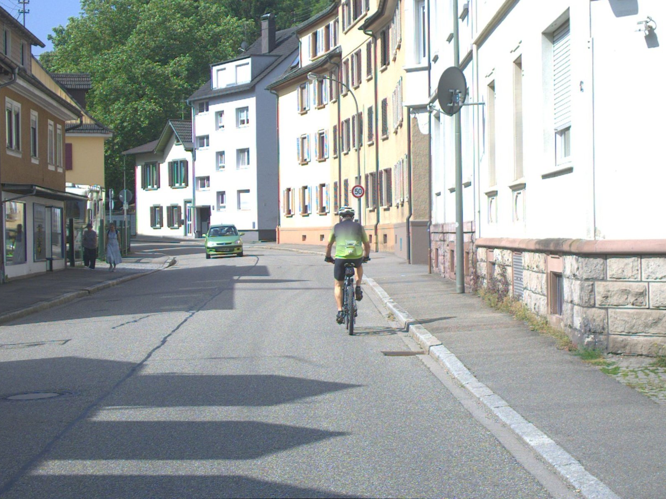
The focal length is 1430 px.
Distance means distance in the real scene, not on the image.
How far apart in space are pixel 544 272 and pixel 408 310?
5.08 m

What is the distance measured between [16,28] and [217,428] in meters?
32.1

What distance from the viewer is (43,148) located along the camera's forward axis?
134 feet

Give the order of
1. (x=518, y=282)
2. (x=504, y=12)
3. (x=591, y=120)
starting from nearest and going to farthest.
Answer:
(x=591, y=120), (x=518, y=282), (x=504, y=12)

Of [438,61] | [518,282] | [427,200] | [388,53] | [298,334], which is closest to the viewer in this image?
[298,334]

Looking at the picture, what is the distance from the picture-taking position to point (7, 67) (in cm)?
3460

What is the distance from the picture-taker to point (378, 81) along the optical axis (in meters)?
63.6

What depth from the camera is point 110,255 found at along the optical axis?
48.5 metres

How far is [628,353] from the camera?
1464 centimetres

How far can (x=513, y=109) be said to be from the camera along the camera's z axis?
22.7 meters

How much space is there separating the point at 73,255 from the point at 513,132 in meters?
26.5

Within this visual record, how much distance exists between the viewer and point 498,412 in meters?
11.7

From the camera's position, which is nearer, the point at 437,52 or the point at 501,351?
the point at 501,351

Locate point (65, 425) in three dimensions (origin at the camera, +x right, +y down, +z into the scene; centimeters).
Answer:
(-203, 133, 1079)

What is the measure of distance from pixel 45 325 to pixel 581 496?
654 inches

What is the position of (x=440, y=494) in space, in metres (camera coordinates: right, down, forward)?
(0.61, 1.40, 8.20)

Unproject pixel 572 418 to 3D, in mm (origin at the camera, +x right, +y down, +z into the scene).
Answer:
(1829, 1291, 10955)

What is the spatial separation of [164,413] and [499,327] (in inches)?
305

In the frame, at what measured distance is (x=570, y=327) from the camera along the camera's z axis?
1664 cm

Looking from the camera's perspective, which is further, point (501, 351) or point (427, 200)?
point (427, 200)

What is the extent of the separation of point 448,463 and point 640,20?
22.9 feet

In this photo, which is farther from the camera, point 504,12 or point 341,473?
point 504,12

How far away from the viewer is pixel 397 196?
194ft
